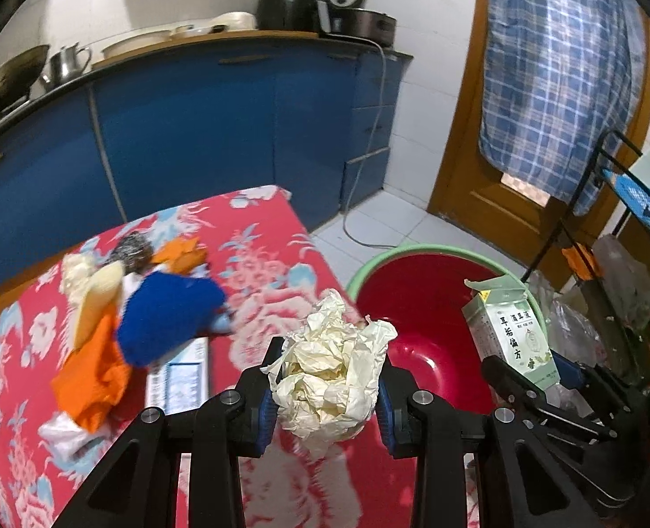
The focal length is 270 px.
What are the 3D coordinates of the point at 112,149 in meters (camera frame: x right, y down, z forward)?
(-0.430, -0.237, 0.392)

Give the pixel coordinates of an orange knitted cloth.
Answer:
(94, 370)

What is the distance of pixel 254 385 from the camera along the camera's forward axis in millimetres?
83

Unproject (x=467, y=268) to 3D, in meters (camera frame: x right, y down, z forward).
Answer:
(0.196, 0.005, 0.341)

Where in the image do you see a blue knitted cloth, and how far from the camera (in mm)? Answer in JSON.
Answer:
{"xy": [167, 317], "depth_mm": 158}

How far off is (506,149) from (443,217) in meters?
0.520

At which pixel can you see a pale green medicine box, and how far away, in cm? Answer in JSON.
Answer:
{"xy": [508, 335], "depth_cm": 15.2}

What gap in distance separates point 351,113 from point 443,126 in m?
0.486

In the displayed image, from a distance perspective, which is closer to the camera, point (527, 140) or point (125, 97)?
point (125, 97)

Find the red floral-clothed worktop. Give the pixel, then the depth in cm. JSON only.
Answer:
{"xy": [265, 281], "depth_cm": 25.6}

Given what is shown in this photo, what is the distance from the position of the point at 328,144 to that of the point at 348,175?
0.235 meters

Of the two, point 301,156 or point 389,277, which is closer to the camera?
point 389,277

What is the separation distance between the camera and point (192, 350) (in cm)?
17.9

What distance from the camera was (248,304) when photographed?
0.237 meters

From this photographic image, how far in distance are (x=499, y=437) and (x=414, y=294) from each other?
36.0cm

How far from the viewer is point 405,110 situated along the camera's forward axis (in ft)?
3.806

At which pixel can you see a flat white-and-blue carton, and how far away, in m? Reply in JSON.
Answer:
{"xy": [180, 379], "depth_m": 0.161}

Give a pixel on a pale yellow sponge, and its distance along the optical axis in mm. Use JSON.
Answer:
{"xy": [94, 299], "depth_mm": 151}

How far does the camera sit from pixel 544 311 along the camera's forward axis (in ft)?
1.648

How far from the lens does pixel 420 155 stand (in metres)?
1.255

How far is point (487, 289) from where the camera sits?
17.3cm

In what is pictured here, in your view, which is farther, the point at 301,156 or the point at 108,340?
the point at 301,156

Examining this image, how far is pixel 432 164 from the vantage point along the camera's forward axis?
124.5cm
